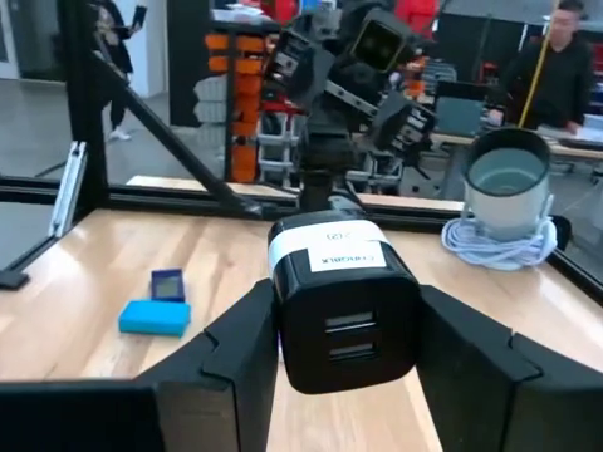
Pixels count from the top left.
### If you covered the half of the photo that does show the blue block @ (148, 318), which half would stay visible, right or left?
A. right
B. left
A

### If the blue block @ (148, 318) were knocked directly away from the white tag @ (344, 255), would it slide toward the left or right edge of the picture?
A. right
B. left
B

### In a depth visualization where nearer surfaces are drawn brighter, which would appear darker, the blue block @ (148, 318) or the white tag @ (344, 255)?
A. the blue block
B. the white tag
A

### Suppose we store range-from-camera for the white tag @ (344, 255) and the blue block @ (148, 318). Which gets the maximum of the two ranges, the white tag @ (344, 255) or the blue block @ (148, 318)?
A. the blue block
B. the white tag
A

